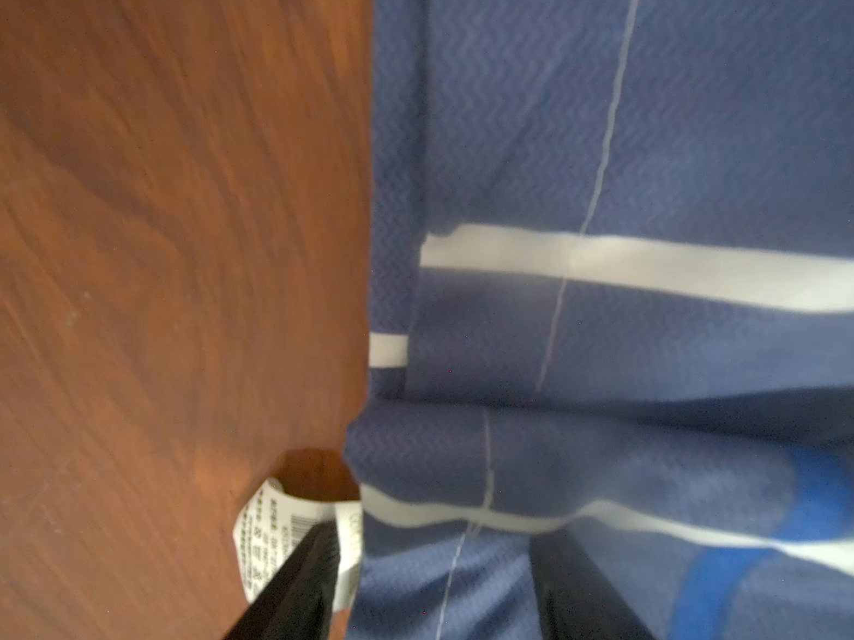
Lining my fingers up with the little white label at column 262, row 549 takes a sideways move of 0.056 m left.
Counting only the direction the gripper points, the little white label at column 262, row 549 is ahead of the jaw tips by 0.009 m.
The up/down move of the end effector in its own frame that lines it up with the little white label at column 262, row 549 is 0.025 m down.
